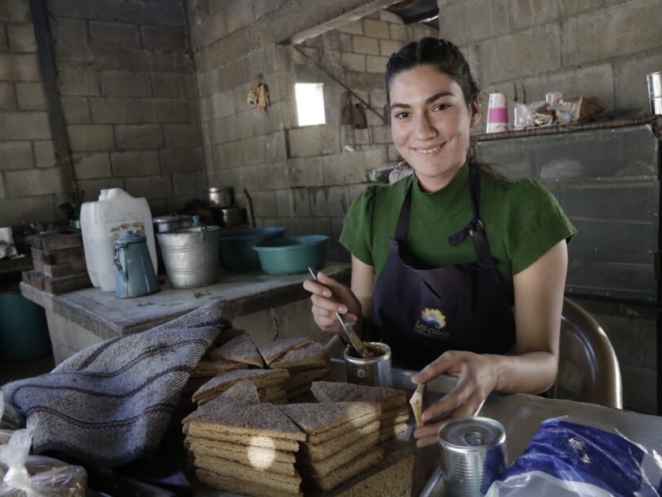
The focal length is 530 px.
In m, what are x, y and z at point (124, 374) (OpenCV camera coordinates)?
(-0.46, 0.28, 1.20)

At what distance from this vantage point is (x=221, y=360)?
1.24m

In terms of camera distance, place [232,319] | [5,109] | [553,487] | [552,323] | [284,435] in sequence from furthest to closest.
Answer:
[5,109]
[232,319]
[552,323]
[284,435]
[553,487]

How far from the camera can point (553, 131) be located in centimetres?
277

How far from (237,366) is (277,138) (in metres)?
4.26

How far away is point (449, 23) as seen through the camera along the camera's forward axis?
139 inches

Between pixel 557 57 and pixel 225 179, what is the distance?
412cm

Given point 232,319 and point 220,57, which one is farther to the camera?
point 220,57

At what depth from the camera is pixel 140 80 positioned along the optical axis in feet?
19.7

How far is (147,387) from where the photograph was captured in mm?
1104

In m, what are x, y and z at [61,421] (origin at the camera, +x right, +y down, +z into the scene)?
(-0.51, 0.33, 1.01)

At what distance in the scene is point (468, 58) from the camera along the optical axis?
11.4ft

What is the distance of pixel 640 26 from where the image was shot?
2.74 m

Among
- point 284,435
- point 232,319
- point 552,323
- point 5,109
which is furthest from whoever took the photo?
point 5,109

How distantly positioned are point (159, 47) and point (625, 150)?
5238 millimetres

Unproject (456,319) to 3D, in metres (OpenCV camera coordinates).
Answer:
(0.38, 0.22, 1.61)

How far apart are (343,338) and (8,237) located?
441 cm

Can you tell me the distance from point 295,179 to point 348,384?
4.21m

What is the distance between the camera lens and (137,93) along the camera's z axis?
5.99m

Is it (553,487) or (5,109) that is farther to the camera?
(5,109)

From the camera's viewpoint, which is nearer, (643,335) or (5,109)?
(643,335)

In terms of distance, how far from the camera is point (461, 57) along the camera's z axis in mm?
1652

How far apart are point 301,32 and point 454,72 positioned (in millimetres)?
3552
